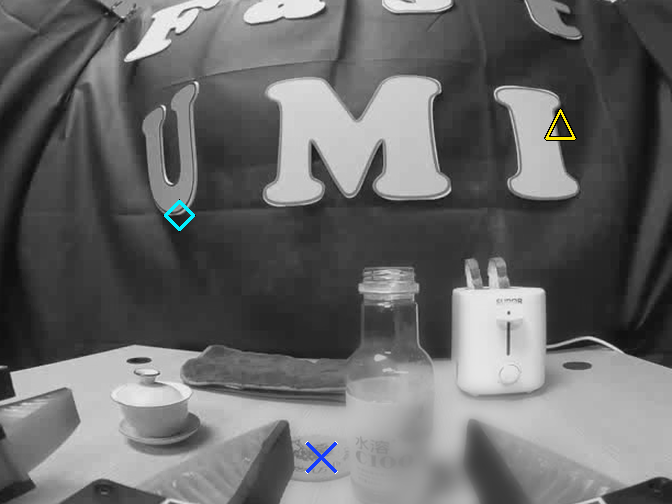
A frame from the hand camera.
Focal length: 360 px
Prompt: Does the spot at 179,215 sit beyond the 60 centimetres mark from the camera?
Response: Yes

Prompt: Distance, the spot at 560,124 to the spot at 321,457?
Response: 92.6 centimetres

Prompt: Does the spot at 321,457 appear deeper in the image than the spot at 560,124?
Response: No

